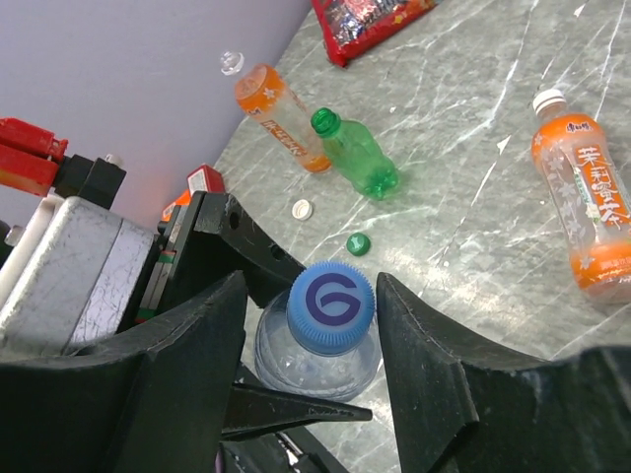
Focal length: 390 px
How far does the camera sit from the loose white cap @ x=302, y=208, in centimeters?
Maybe 59.8 centimeters.

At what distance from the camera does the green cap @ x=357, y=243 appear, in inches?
I'd estimate 20.1 inches.

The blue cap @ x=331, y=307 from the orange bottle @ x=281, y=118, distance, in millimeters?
I get 406 millimeters.

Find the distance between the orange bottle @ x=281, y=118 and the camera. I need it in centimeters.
The depth is 49.9 centimeters.

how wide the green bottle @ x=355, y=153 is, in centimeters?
Around 5.8 centimeters across.

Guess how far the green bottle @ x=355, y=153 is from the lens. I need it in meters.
Looks like 0.444 meters.

